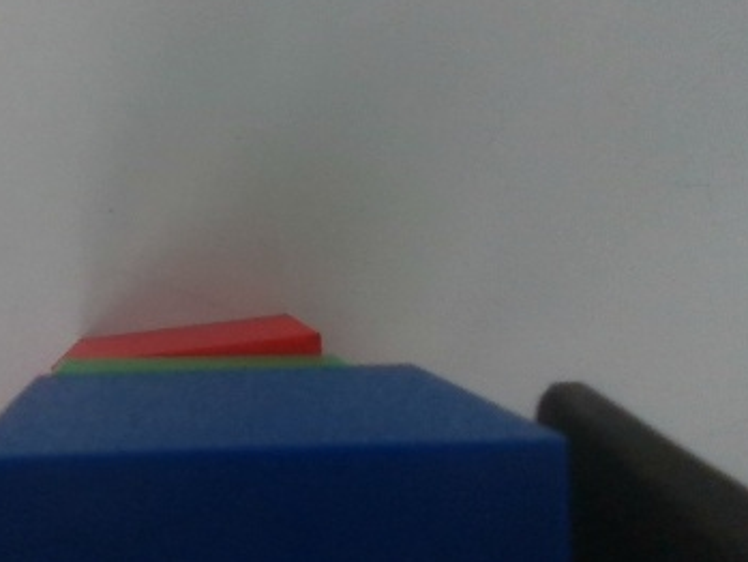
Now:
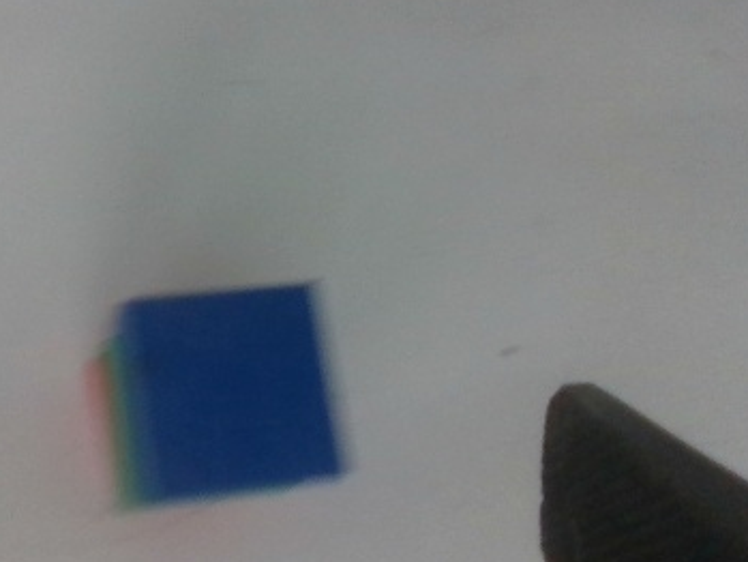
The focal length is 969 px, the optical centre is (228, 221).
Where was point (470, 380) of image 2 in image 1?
[747, 376]
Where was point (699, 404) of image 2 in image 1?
out of view
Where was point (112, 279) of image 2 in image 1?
[165, 162]
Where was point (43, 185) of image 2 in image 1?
out of view
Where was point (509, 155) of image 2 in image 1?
out of view
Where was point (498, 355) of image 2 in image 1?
out of view
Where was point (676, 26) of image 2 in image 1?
out of view
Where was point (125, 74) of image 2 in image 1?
out of view
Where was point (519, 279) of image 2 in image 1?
out of view
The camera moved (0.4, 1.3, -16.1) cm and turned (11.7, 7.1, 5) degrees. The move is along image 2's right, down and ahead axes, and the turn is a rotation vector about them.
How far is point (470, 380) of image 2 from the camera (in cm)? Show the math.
Same point in image 1: (747, 376)
Lens distortion: small
Without the rotation = (747, 376) rotated by (-11.7, -7.1, -5) degrees = (642, 532)
Disparity in x = 642 - 470 = 172 px
Pixels from centre = 642 - 228 = 414 px
Depth = (focal length * move right - pixels from centre * move ahead) / disparity = (969 * 0.4 - 414 * (-16.1)) / 172 = (387.6 - (-6665.4)) / 172 = 7053 / 172 = 41.0 cm
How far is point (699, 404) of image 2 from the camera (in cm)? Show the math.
Same point in image 1: out of view, so can't triangulate
Estimated depth ~ 42.8 cm
